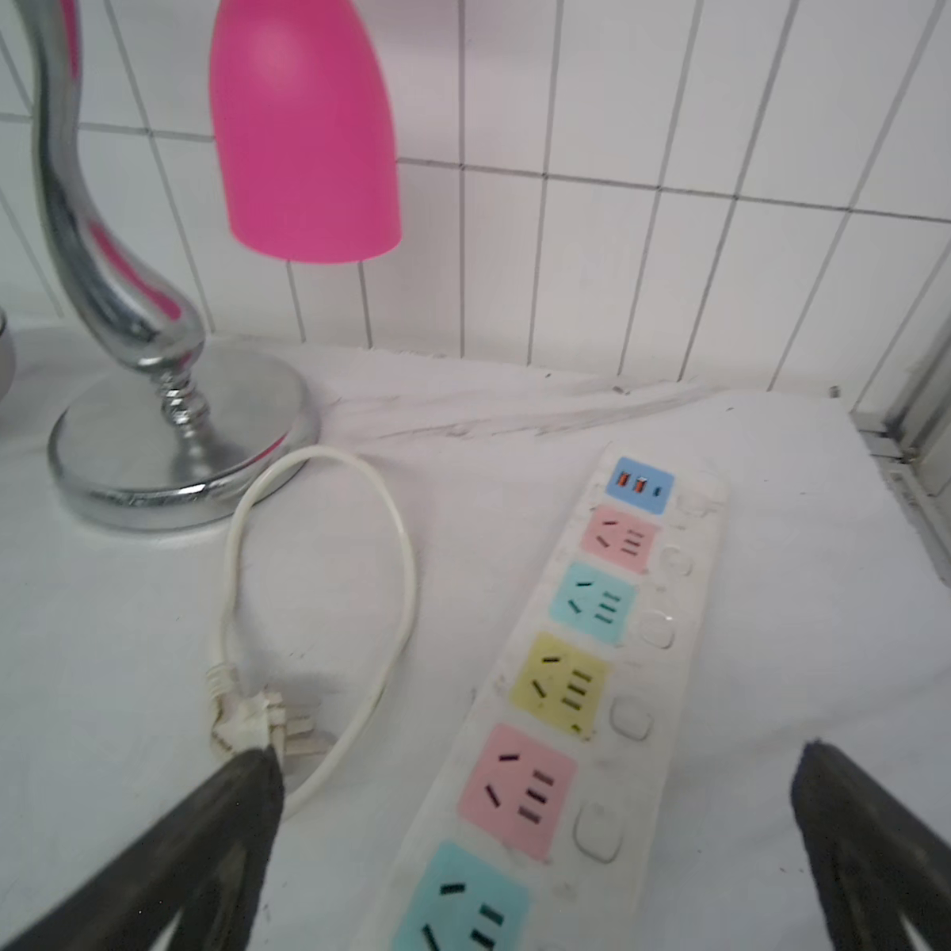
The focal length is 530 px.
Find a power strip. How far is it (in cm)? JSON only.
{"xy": [524, 853], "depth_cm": 17.7}
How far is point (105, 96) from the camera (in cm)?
34.0
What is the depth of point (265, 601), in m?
0.270
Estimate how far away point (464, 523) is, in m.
0.316
